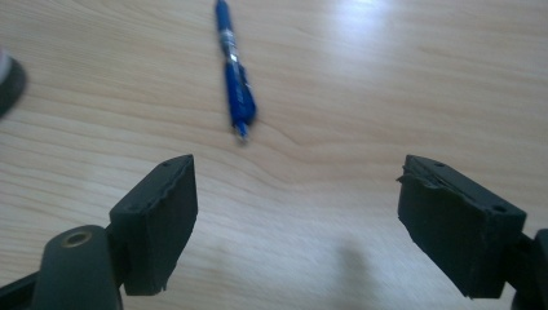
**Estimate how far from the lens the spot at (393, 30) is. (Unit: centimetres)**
21.7 centimetres.

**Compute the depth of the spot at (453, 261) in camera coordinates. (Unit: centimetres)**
7.2 centimetres.

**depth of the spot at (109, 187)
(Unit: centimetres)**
13.9 centimetres.

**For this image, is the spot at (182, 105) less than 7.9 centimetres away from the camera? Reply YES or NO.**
NO.

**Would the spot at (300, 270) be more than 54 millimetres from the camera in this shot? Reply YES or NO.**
YES.

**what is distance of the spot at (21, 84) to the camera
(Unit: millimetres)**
179 millimetres.

